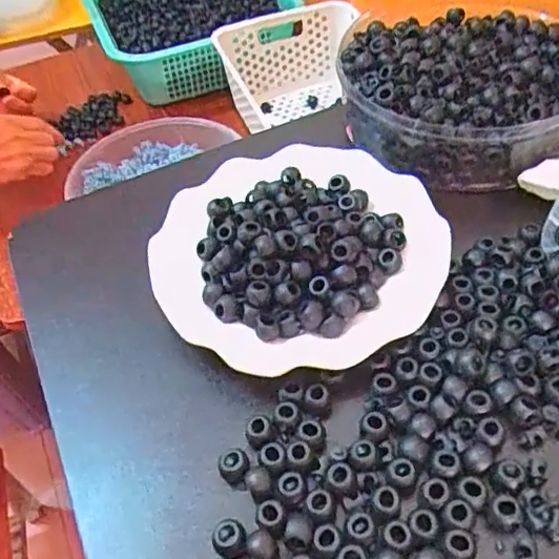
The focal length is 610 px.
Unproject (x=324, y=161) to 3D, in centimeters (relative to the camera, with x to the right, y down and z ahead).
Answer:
(3.4, -8.9, 45.2)

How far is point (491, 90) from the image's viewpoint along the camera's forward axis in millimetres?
412

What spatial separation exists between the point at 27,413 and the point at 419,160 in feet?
3.286

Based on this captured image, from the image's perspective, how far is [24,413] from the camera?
1175 mm

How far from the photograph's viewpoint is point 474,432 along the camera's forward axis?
30.8 cm

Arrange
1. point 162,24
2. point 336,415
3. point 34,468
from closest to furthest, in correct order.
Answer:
1. point 336,415
2. point 162,24
3. point 34,468

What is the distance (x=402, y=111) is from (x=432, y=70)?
0.046 meters

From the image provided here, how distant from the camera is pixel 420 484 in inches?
11.46

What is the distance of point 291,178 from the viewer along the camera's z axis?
42.6cm

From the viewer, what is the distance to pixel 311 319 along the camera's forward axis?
0.347m

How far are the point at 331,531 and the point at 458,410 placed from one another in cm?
9.0

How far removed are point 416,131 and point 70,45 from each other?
3.593 ft

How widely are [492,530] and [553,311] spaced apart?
12.7cm

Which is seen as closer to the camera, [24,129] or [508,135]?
[508,135]

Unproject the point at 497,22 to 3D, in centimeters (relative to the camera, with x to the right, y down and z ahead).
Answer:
(16.9, -20.0, 46.2)

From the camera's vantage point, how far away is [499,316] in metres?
0.351

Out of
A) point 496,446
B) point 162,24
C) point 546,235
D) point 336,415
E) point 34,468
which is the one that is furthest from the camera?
point 34,468

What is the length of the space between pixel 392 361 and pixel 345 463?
6.5 cm

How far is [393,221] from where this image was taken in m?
0.391

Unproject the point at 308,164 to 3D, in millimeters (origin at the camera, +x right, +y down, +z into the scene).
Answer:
(22, -86, 452)

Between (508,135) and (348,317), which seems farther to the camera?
(508,135)

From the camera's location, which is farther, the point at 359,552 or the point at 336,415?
the point at 336,415

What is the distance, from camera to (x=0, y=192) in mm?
798
